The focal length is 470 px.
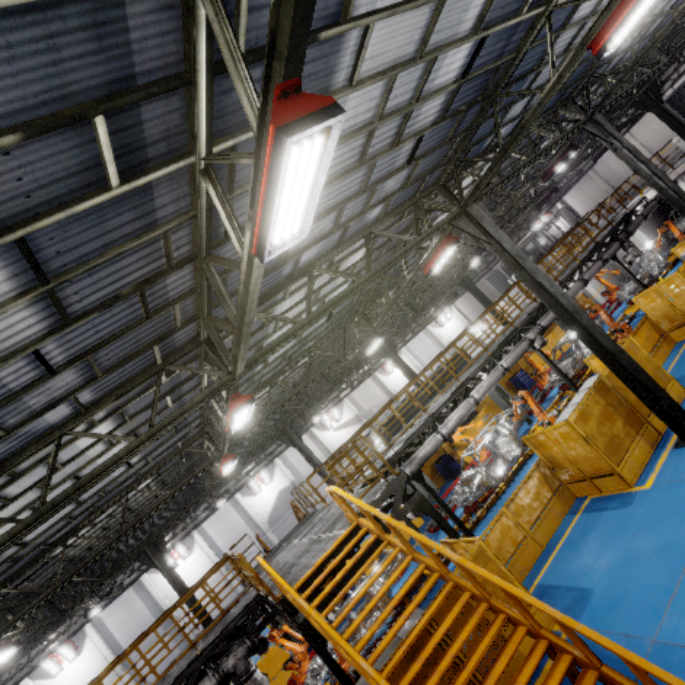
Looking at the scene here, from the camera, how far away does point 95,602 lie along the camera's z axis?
24664 mm

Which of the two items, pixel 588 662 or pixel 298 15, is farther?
pixel 588 662

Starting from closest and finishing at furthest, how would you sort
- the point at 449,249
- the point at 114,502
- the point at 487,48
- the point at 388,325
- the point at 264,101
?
1. the point at 264,101
2. the point at 487,48
3. the point at 449,249
4. the point at 114,502
5. the point at 388,325

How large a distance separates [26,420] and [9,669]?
109 ft

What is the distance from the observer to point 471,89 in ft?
30.3

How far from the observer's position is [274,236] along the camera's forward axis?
4461 mm

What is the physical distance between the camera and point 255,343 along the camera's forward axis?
40.9 ft

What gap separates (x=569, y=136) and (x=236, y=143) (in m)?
13.9

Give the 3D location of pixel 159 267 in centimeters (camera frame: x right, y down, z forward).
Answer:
(-245, -102, 635)

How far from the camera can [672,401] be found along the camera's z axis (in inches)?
446

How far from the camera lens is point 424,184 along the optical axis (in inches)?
475

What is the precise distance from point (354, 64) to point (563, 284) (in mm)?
18692

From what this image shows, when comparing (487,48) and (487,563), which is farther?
(487,563)

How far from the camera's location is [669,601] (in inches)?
312

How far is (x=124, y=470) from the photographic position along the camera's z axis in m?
13.1

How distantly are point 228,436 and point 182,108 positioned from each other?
1033 cm

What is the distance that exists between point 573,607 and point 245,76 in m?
11.2

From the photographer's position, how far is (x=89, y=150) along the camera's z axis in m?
4.12

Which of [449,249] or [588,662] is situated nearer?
[588,662]

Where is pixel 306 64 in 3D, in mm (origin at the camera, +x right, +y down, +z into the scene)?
(-394, -3122, 5204)

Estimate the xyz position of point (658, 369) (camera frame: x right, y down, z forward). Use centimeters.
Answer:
(927, 78, 1340)

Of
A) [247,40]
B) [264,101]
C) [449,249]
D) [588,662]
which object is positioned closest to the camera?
[264,101]

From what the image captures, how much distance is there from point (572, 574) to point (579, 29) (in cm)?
1293
